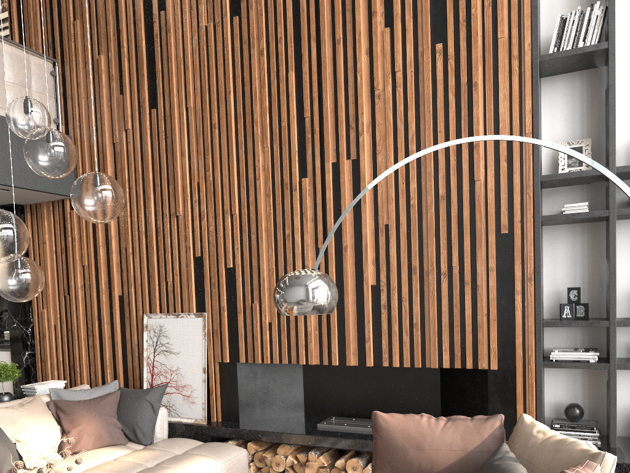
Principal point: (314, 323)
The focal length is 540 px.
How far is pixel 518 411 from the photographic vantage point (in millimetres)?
3779

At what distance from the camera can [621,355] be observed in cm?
393

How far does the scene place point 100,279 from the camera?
535 cm

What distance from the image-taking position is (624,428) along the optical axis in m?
3.95

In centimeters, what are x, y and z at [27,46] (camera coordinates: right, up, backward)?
(-298, 288, -558)

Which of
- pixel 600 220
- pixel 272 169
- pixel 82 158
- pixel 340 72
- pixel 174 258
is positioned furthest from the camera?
pixel 82 158

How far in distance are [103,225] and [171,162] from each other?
3.31ft

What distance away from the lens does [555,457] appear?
2.48m

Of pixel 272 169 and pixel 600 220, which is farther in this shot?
pixel 272 169

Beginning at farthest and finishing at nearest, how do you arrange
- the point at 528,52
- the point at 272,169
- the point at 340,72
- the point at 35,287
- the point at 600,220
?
the point at 272,169 > the point at 340,72 > the point at 600,220 > the point at 528,52 > the point at 35,287

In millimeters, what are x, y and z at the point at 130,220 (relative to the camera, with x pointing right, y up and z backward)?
(-1777, 999, -5175)

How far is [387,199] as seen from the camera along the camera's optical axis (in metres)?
4.08

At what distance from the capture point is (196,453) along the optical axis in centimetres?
419

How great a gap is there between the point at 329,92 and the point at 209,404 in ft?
9.39

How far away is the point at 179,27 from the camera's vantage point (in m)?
4.76

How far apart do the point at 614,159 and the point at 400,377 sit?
2247 millimetres

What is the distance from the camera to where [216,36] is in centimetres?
460

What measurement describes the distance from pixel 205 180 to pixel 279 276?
1.14 meters

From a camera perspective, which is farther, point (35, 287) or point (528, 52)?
point (528, 52)

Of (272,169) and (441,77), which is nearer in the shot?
(441,77)

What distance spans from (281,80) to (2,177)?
102 inches

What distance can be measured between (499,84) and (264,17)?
6.66 ft

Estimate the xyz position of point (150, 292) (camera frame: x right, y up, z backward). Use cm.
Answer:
(-157, 31, -514)
